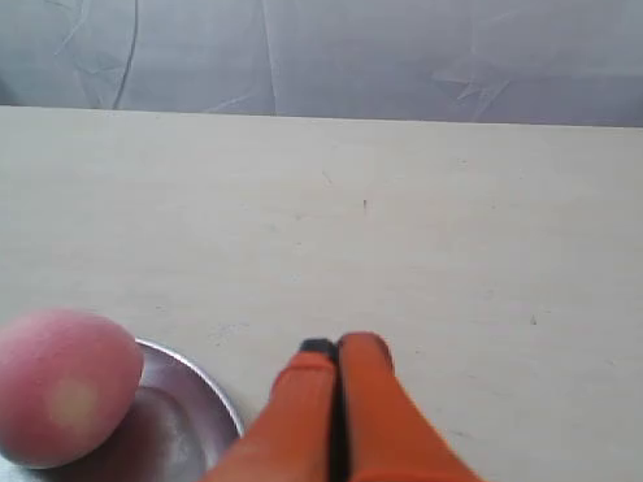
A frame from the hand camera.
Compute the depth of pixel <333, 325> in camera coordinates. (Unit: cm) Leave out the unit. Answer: 40
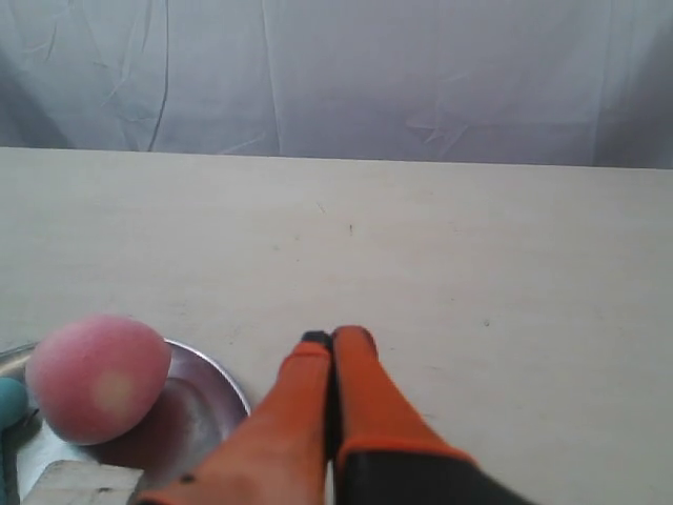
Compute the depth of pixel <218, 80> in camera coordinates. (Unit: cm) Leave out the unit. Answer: 80
